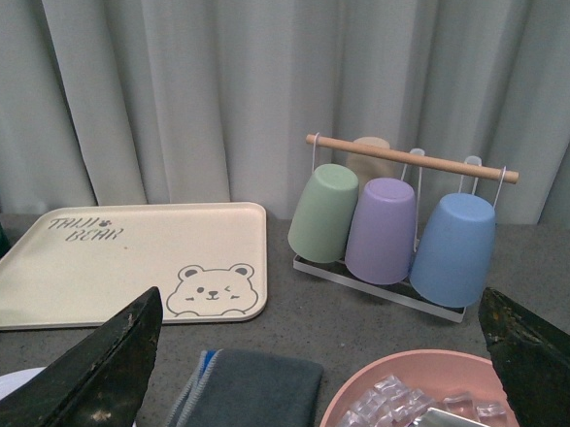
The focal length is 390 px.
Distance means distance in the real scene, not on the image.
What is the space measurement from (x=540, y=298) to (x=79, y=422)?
573 millimetres

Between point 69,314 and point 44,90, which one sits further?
point 44,90

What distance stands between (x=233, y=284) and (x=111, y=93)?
328 millimetres

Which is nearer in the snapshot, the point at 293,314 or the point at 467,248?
the point at 467,248

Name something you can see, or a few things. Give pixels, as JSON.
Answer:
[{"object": "cup rack", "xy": [378, 290]}]

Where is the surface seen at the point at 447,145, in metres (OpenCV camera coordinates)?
(0.259, -0.109, 0.617)

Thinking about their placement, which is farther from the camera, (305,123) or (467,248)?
(305,123)

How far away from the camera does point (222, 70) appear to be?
558mm

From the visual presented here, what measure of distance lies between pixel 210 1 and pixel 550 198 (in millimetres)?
613

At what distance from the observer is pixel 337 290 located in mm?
509

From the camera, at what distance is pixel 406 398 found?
0.971ft

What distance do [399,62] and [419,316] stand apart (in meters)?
0.338

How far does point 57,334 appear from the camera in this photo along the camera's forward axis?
0.448 m

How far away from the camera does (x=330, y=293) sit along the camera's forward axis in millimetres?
504

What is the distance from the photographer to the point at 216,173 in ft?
2.094

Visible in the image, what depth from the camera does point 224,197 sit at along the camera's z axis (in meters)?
0.672

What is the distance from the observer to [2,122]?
1.902 ft

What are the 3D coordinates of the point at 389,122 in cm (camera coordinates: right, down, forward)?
(15.6, -13.6, 57.7)
